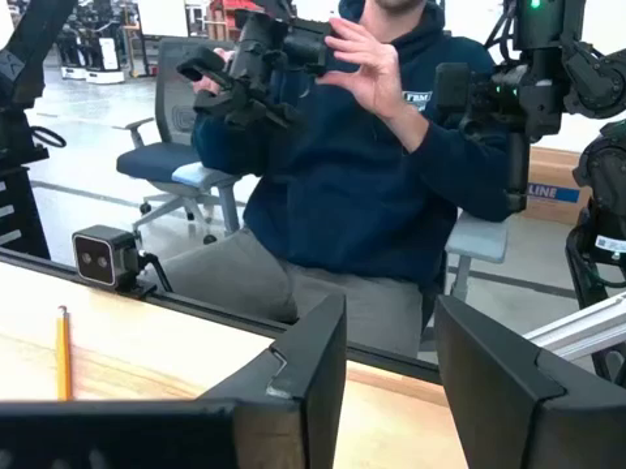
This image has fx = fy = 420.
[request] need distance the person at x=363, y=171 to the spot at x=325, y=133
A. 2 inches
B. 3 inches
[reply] B
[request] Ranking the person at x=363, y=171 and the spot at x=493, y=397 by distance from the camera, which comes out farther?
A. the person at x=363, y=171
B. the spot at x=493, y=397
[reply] A
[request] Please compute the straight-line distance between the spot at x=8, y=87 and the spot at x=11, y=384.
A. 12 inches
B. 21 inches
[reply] B
